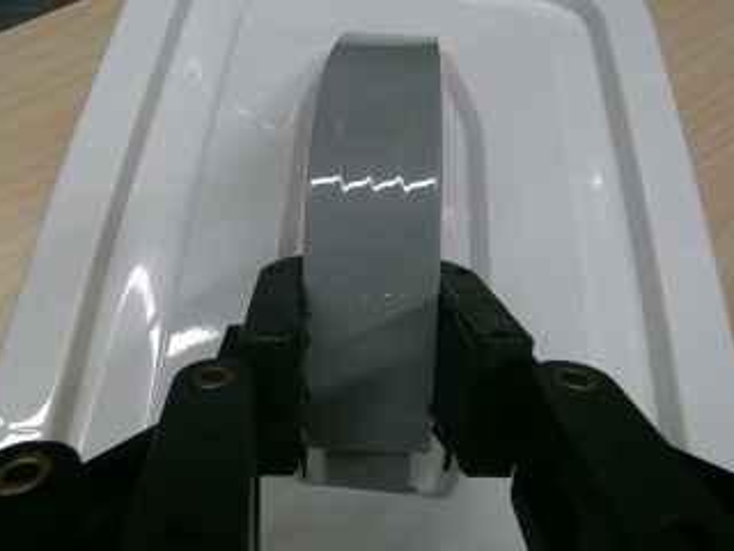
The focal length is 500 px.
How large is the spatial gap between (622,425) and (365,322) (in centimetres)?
4.8

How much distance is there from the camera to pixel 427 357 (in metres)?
0.099

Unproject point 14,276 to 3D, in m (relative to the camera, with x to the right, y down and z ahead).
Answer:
(-0.191, 0.001, 0.251)

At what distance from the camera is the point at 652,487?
55 mm

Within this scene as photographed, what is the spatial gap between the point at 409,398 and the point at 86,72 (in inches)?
11.99

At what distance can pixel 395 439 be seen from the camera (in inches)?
3.98

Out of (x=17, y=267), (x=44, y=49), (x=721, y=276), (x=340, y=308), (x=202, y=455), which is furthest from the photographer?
(x=721, y=276)

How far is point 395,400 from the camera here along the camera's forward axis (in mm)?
100

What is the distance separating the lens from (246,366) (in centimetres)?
7.3

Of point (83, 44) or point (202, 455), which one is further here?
point (83, 44)

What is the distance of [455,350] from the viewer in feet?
0.285

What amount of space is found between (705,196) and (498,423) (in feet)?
1.059

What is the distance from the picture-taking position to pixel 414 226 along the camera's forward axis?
0.100 m

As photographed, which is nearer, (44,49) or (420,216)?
(420,216)

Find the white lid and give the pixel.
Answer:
(180,239)

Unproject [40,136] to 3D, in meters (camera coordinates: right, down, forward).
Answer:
(-0.193, -0.082, 0.274)

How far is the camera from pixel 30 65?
286 mm

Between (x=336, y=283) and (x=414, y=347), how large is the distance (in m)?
0.020
